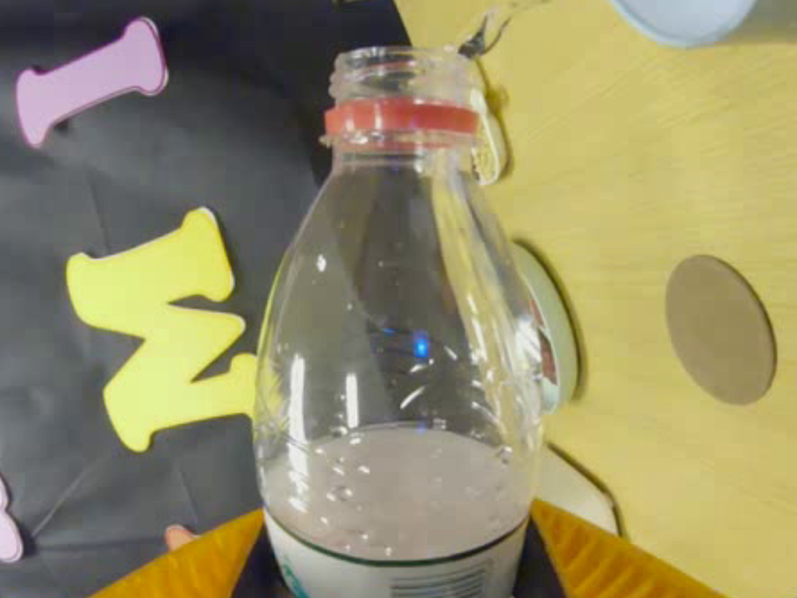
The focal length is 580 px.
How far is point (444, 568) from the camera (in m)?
0.10
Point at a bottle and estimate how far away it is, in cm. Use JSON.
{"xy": [397, 412], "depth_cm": 9.9}
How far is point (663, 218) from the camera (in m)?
0.33
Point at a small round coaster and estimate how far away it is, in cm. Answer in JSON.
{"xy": [717, 322], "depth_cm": 30.3}
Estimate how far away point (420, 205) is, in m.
0.10
